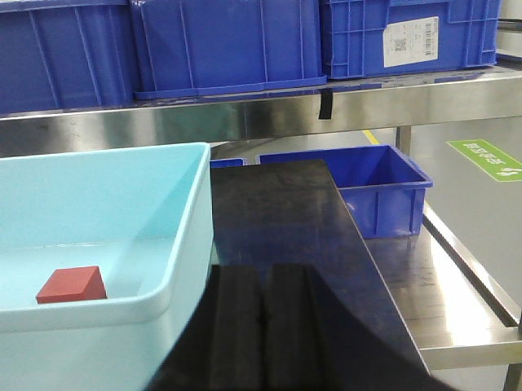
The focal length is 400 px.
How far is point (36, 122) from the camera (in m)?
0.58
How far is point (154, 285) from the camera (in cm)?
35.3
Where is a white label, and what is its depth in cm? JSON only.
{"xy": [412, 41], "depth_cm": 73.3}
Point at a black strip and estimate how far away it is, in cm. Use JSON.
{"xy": [325, 105], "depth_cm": 56.8}
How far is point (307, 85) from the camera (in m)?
0.74
